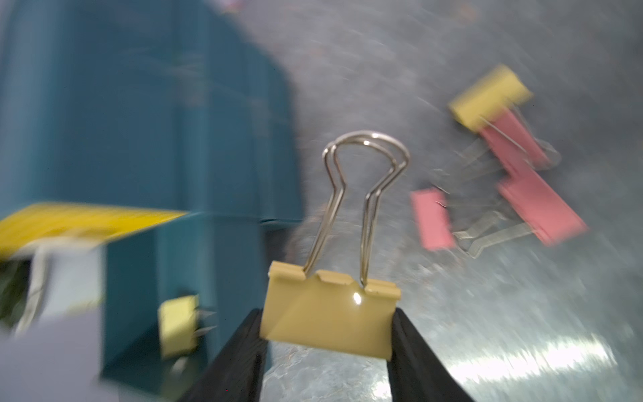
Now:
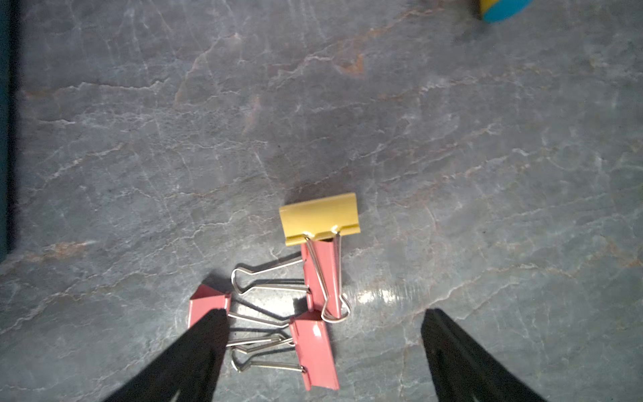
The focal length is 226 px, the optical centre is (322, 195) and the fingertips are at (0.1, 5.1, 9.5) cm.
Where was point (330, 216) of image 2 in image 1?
[495, 94]
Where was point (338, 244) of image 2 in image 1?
[517, 112]
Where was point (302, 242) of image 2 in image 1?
[481, 127]
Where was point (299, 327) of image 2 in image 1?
[515, 190]
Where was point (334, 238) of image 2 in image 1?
[510, 110]
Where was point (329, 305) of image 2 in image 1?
[536, 159]
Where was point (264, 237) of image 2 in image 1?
[443, 143]
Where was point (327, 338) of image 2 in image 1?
[548, 185]
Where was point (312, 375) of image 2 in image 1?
[548, 227]
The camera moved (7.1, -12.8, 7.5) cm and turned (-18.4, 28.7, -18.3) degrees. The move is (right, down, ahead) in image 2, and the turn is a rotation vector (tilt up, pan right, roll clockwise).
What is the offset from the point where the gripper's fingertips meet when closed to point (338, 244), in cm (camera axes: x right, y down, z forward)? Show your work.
Same point in image 1: (517, 112)
Lens distortion: small
With the camera's turn undone = (517, 112) rotated by (18.4, -28.7, 18.3) degrees = (405, 97)
Disparity in y = 97 - 244 = -147 px
Pixels from centre = 97 - 195 = -98 px
Depth = (focal length × move down - pixels from centre × move ahead) / disparity = (226 × (-12.8) - (-98) × 7.5) / (-147) = (-2892.8 - (-735)) / (-147) = -2157.8 / (-147) = 14.7 cm
Right of the camera ≈ 1.0 cm
Down from the camera ≈ 2.9 cm
From the fingertips = (right, down, depth) - fingertips = (1.0, 2.9, 14.7) - (0.1, 5.1, 9.5) = (0.9, -2.2, 5.2) cm
Between the fingers? no
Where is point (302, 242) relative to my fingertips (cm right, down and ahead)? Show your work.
Same point in image 1: (481, 127)
Lens distortion: small
With the camera's turn undone = (481, 127) rotated by (18.4, -28.7, 18.3) degrees = (379, 96)
Disparity in y = 96 - 242 = -146 px
Pixels from centre = 96 - 195 = -99 px
Depth = (focal length × move down - pixels from centre × move ahead) / disparity = (226 × (-12.8) - (-99) × 7.5) / (-146) = (-2892.8 - (-742.5)) / (-146) = -2150.3 / (-146) = 14.7 cm
Right of the camera ≈ -1.3 cm
Down from the camera ≈ 2.8 cm
From the fingertips = (right, down, depth) - fingertips = (-1.3, 2.8, 14.7) - (0.1, 5.1, 9.5) = (-1.4, -2.3, 5.2) cm
Between the fingers? no
